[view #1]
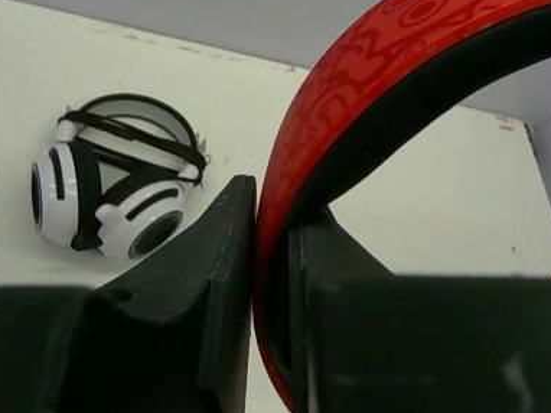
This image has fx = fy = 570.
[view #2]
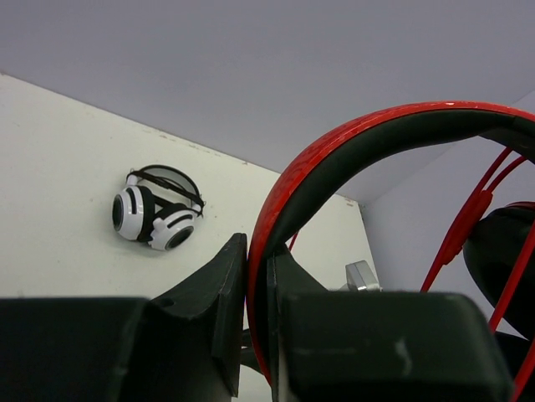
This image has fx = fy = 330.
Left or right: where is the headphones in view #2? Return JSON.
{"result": "left"}

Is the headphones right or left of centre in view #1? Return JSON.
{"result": "left"}

